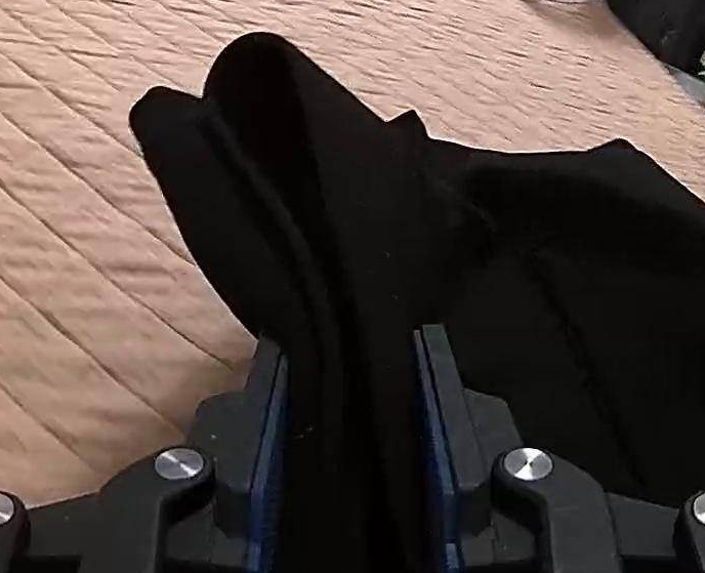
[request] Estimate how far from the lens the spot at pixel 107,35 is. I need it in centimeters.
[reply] 31.0
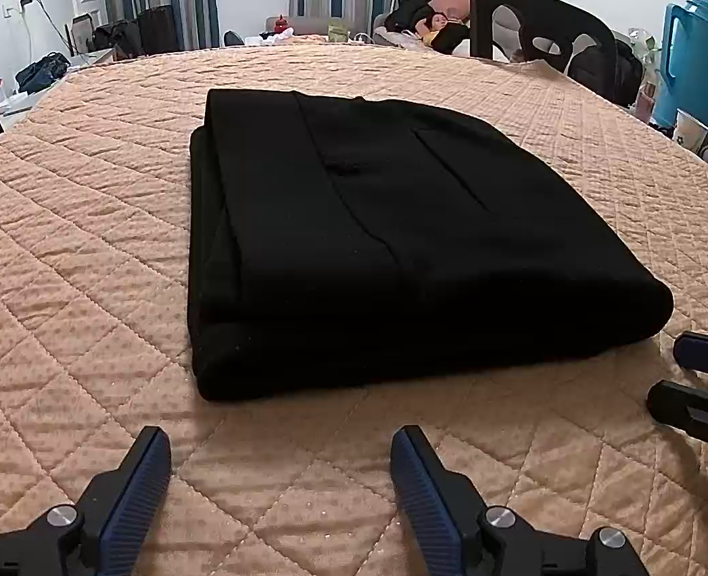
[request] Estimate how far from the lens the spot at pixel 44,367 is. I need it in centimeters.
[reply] 12.2
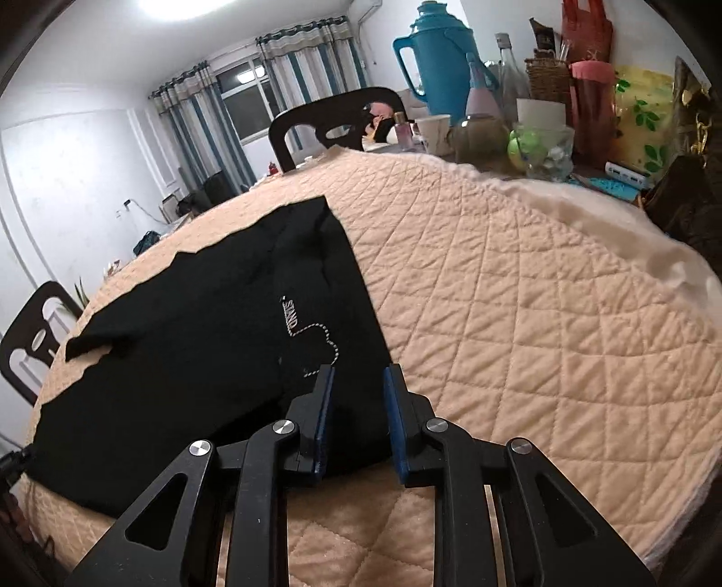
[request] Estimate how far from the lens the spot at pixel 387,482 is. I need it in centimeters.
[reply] 10.1
